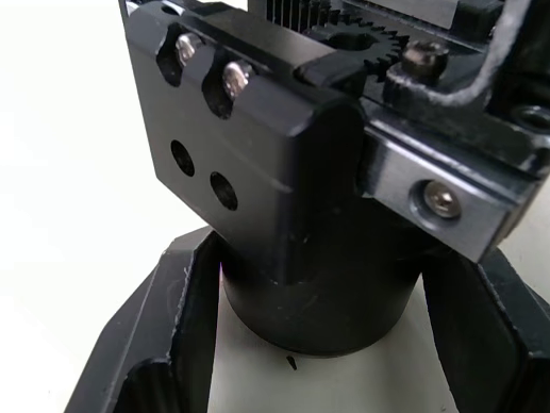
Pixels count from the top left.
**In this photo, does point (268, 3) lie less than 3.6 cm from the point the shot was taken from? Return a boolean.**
False

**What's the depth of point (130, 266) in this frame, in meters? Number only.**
0.110

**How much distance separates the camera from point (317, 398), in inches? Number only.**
3.5

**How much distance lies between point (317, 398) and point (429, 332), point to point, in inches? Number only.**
1.2

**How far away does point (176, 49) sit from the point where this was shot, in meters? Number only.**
0.063

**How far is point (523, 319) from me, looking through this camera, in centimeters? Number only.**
6.0

